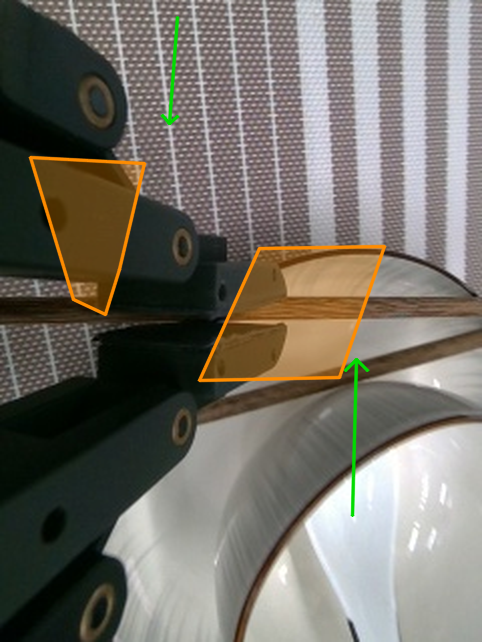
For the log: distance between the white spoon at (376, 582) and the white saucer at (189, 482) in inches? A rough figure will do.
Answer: 3 inches
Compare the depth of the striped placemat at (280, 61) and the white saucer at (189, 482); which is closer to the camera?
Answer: The striped placemat
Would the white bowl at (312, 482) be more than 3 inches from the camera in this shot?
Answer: Yep
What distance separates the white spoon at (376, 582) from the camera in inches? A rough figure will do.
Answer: 6 inches
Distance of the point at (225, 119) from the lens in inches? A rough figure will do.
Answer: 6 inches
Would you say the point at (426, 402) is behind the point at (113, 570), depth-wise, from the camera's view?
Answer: Yep
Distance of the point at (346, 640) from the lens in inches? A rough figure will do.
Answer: 6 inches
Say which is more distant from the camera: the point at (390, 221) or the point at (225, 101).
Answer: The point at (390, 221)
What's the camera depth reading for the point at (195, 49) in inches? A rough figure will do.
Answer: 5 inches
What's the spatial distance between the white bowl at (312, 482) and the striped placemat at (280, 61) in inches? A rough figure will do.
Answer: 5 inches
